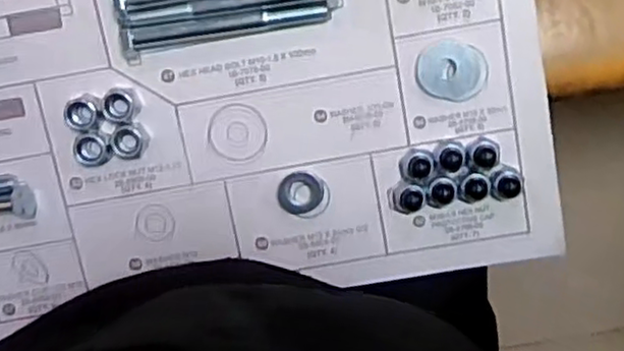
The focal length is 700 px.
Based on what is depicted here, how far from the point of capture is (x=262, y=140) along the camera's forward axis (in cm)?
37.4

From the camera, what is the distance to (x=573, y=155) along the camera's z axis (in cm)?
108.7

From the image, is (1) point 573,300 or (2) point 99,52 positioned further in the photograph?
(1) point 573,300

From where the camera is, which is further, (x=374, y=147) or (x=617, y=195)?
(x=617, y=195)

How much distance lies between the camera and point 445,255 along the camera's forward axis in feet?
1.268

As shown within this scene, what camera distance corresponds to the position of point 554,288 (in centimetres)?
110.3

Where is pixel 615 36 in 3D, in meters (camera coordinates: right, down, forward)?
(0.163, -0.075, 0.372)

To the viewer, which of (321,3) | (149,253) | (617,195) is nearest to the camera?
(321,3)

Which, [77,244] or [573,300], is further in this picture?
[573,300]

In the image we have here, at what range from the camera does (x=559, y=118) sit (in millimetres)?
1098

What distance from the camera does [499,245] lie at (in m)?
0.382

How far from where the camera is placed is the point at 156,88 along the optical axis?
368mm

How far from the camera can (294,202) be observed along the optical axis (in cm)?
37.5

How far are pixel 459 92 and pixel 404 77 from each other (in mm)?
29

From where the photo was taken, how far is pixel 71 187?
1.242 ft

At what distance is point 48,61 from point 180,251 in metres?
0.122

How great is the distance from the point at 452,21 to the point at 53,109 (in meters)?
0.213

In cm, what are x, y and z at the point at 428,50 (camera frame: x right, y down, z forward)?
(6.0, -6.5, 36.1)

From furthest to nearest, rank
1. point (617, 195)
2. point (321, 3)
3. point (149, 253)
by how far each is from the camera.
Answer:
1. point (617, 195)
2. point (149, 253)
3. point (321, 3)

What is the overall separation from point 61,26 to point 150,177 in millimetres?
90

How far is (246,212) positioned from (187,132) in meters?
0.053

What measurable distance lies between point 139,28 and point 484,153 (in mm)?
186

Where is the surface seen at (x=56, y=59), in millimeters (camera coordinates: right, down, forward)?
(-133, -60, 366)
